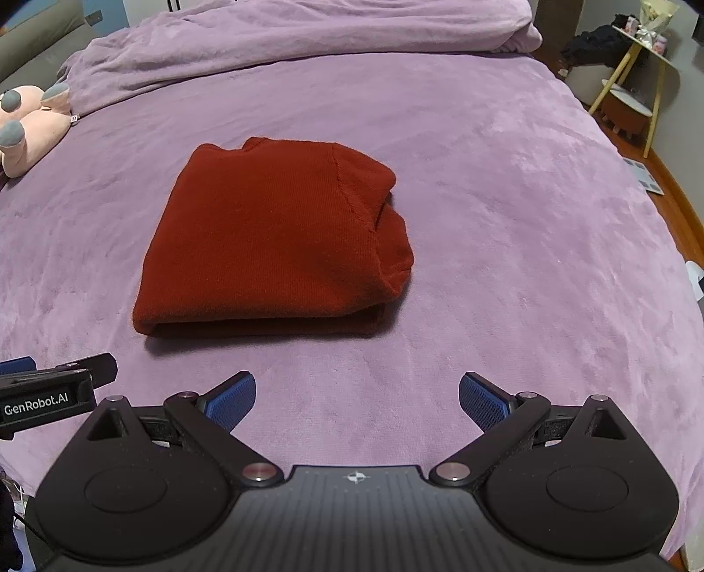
[INFO] farther-by the point at column 139, row 260 vs the point at column 424, row 518 (centimetres): 27.0
[INFO] depth reading for the point at column 447, row 136 (centimetres): 40.4
[INFO] red sweater in frame: YES
